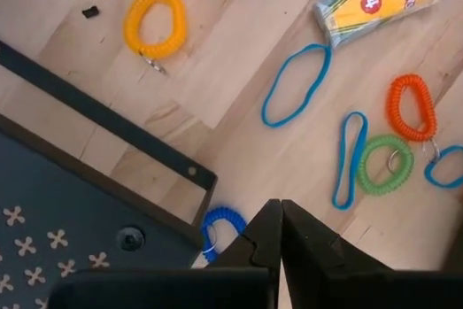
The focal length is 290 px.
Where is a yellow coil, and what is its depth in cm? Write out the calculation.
Pixel: (154, 51)
Edge pixels: (124, 29), (186, 29)
Size in the image = 186 - 124 = 62 px
Real size: about 4.6 cm
Depth = focal length * real size / size in the image = 290 * 4.6 / 62 = 21.5 cm
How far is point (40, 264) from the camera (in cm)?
9.9
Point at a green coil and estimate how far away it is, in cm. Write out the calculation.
Pixel: (389, 141)
Edge pixels: (373, 195), (396, 138)
Size in the image = sqrt((396 - 373)^2 + (195 - 138)^2) = 61 px
Real size: about 5.2 cm
Depth = focal length * real size / size in the image = 290 * 5.2 / 61 = 24.7 cm
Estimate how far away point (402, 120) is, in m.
0.237
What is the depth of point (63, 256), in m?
0.099
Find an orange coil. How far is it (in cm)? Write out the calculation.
Pixel: (412, 81)
Edge pixels: (403, 75), (416, 141)
Size in the image = sqrt((416 - 403)^2 + (141 - 75)^2) = 67 px
Real size: about 5.6 cm
Depth = focal length * real size / size in the image = 290 * 5.6 / 67 = 24.2 cm
